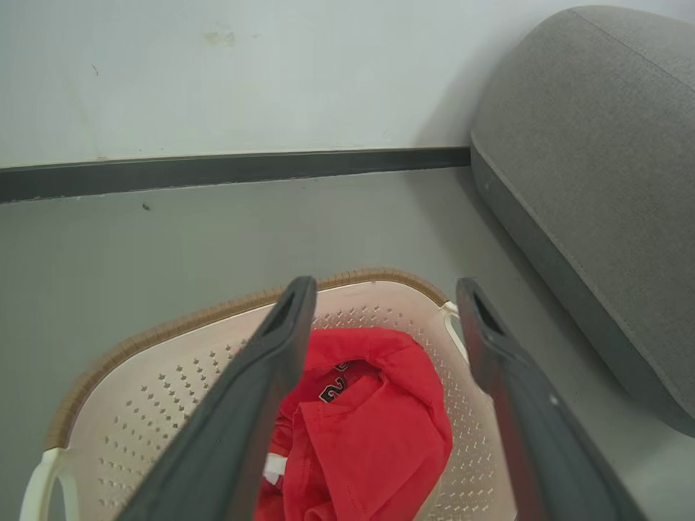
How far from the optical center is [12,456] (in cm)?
30.0

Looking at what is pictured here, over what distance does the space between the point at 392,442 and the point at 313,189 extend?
0.409 m

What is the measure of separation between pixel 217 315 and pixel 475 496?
0.815 ft

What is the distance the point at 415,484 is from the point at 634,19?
0.541m

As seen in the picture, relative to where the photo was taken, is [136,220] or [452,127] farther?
[452,127]

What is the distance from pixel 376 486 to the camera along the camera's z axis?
22.5cm

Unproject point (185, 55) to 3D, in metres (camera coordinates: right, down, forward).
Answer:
(-0.173, -0.221, 0.395)

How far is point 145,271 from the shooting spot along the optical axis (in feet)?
1.399

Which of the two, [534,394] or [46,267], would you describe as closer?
[534,394]

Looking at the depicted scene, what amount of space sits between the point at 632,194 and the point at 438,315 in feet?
0.824

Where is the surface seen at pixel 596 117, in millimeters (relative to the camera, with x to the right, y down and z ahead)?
(276, -160, 363)

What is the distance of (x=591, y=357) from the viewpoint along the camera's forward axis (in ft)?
1.504

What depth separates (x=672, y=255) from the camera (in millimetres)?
308

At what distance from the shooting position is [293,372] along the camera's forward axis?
0.293 feet

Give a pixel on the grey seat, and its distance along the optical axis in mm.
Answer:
(677,181), 300 mm

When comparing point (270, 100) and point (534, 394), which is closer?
point (534, 394)

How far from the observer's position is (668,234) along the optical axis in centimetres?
31.0

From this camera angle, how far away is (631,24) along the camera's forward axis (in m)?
0.360
